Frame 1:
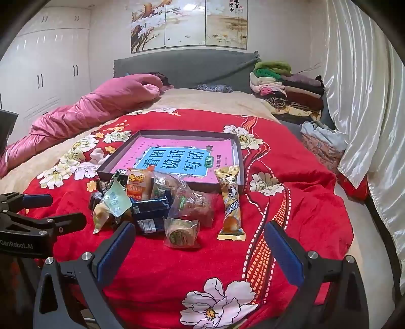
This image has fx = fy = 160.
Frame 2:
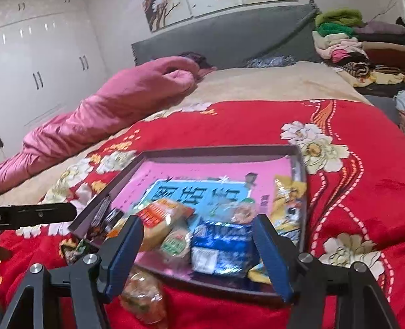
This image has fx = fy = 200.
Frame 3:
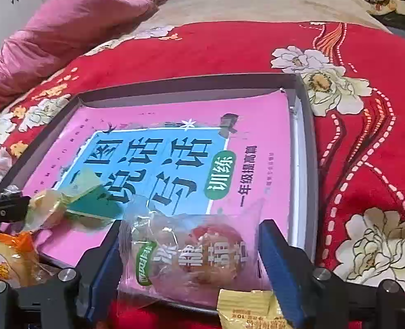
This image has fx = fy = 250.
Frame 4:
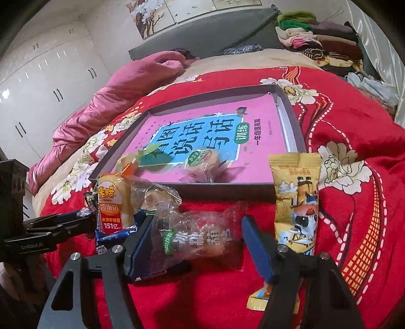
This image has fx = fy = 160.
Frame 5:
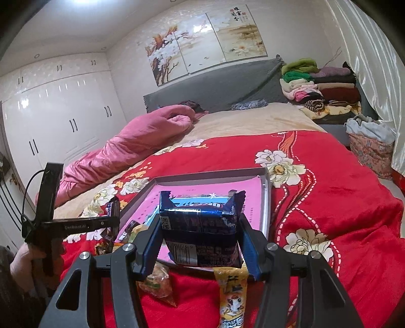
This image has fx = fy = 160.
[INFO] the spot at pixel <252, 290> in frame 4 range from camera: 9 cm
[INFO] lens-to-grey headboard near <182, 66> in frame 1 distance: 175 cm
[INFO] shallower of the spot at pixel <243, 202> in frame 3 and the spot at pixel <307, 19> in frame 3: The spot at pixel <243, 202> in frame 3
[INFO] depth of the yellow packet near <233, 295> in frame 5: 11 cm
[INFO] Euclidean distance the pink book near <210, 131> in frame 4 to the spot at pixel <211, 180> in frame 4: 11 cm
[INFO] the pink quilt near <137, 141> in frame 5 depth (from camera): 81 cm
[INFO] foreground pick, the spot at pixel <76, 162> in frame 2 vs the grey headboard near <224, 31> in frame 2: The spot at pixel <76, 162> in frame 2
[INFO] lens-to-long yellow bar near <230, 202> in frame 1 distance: 22 cm
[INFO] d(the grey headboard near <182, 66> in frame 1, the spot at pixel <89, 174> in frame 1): 213 cm
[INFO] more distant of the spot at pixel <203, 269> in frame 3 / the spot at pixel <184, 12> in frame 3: The spot at pixel <184, 12> in frame 3
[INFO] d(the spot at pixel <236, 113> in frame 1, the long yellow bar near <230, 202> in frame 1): 71 cm
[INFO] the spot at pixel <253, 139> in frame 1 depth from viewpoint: 47 cm
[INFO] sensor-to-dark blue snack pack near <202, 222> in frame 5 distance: 9 cm
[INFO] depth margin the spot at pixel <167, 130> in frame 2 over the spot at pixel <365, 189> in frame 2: 37 cm
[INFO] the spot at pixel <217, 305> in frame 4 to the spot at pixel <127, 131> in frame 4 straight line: 34 cm
